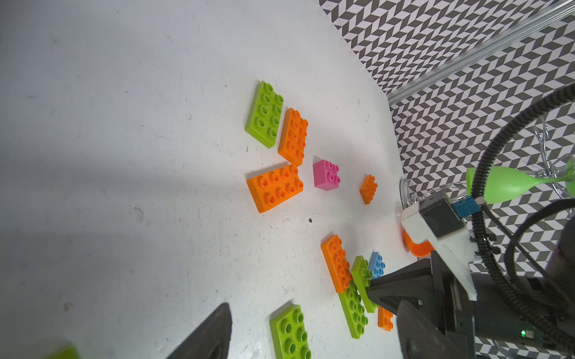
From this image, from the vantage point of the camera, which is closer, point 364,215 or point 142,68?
point 142,68

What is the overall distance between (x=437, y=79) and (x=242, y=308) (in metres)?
0.882

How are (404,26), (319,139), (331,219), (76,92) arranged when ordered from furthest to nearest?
(404,26)
(319,139)
(331,219)
(76,92)

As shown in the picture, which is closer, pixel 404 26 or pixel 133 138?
pixel 133 138

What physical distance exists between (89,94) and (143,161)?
42 mm

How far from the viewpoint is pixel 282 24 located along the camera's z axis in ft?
0.966

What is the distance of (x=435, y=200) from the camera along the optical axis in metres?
0.193

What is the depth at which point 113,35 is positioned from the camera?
131 mm

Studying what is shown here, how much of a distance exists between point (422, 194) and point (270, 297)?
724 mm

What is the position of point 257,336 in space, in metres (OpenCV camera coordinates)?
(-0.040, 0.110, 0.165)

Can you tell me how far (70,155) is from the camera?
0.106 m

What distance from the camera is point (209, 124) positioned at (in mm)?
171

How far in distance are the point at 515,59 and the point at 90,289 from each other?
976 mm

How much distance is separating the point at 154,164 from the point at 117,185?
0.023 meters

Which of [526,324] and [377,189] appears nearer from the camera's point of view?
[526,324]

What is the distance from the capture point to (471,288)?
0.186 m

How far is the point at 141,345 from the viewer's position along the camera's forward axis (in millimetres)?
111

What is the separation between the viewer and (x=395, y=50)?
1.957ft

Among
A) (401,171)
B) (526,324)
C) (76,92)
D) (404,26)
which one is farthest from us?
(401,171)

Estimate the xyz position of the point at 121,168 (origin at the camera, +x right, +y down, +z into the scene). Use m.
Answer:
(-0.110, -0.014, 0.120)

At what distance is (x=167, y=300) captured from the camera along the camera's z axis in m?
0.124

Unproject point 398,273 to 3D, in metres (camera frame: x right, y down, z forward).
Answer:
(0.115, 0.093, 0.252)

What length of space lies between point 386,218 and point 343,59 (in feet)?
1.180
